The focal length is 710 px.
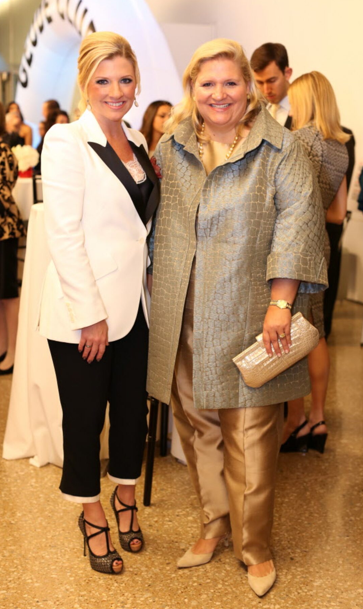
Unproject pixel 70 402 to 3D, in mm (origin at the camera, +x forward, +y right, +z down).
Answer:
(2075, -327, 286)

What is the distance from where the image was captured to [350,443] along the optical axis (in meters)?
3.22

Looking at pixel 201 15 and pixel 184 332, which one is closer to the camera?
pixel 184 332

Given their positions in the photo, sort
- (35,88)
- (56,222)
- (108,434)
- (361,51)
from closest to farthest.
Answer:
(56,222) < (108,434) < (361,51) < (35,88)

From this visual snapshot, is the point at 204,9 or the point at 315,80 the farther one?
the point at 204,9

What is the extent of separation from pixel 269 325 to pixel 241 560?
772 millimetres

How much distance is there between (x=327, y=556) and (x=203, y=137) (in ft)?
4.53

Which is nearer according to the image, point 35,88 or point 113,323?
point 113,323

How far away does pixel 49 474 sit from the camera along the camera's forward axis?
2.86 metres

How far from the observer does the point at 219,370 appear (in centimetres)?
200

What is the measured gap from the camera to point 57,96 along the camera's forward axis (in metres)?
9.84

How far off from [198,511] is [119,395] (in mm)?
669

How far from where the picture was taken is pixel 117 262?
6.53 ft

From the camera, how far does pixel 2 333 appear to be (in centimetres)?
435

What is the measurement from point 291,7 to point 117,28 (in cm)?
162

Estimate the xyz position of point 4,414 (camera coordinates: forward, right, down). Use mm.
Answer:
(3511, -878, 543)

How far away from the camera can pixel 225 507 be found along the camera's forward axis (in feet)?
7.30

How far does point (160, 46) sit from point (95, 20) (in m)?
0.68

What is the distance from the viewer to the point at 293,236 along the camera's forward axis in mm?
1900

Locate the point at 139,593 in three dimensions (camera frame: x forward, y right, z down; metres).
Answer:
(2.06, -0.12, 0.84)

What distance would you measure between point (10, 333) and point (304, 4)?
3968 mm

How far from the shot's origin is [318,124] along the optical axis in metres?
2.92

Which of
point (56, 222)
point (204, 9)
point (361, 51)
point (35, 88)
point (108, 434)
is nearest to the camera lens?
point (56, 222)
